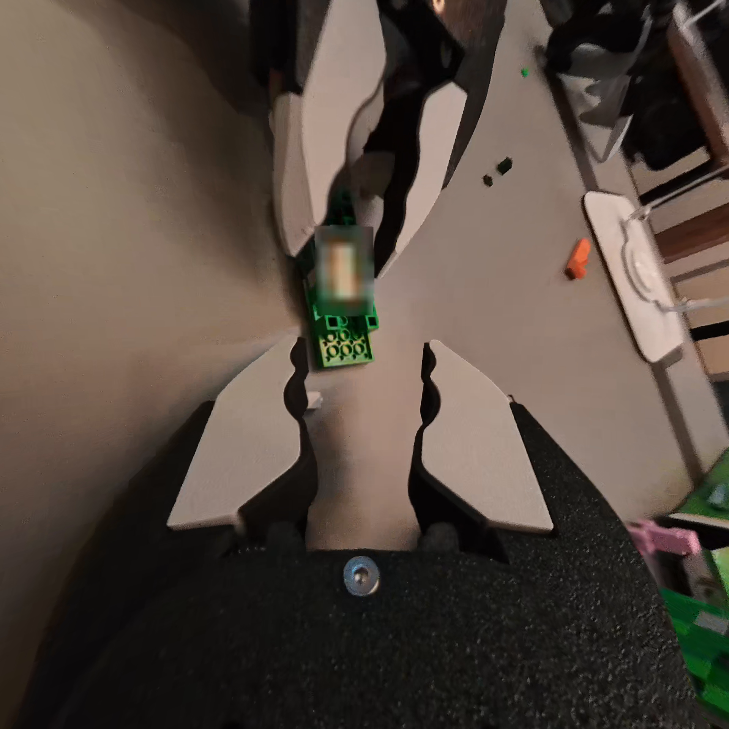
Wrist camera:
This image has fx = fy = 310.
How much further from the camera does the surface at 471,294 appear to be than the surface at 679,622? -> around 11.9 cm
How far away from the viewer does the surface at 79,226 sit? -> around 12.3 cm
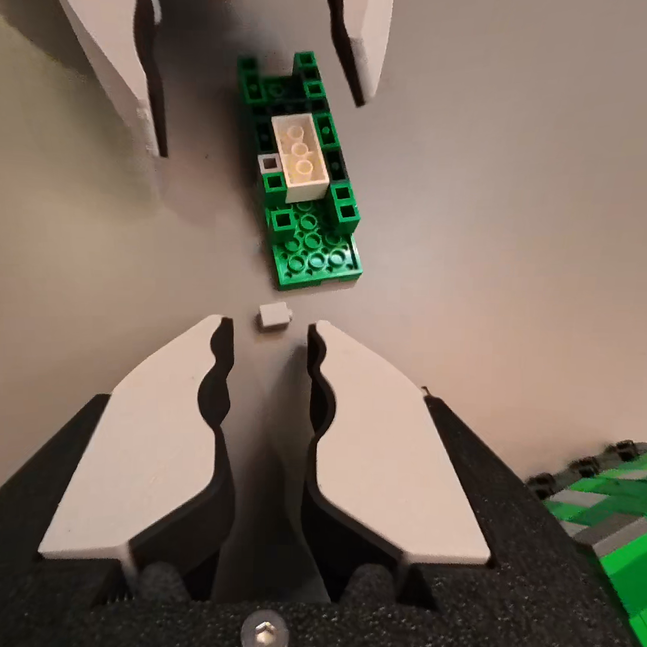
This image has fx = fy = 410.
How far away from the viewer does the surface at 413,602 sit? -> around 6.3 cm
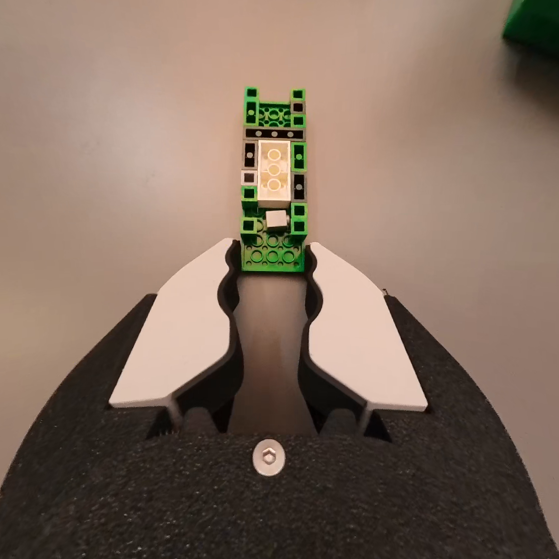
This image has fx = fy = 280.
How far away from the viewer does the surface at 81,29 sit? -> around 15.6 cm
